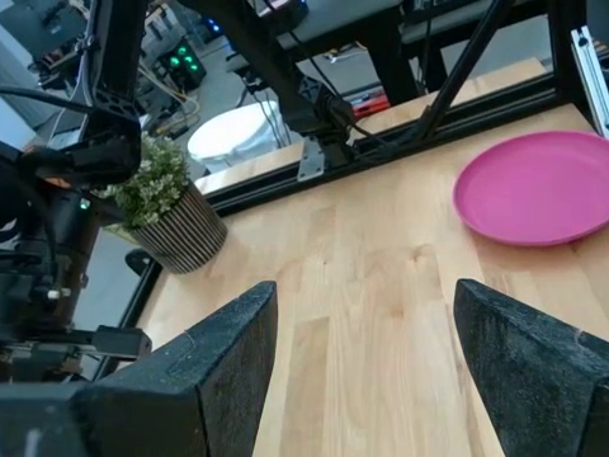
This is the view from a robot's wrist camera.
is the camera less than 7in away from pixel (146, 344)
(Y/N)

N.

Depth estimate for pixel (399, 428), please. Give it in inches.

~14.9in.

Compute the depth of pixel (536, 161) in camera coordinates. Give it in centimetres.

~52.9cm.

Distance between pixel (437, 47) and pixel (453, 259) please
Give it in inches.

~23.2in.

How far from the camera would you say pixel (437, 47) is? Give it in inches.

~34.4in.

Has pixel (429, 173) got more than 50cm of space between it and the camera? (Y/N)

Y.

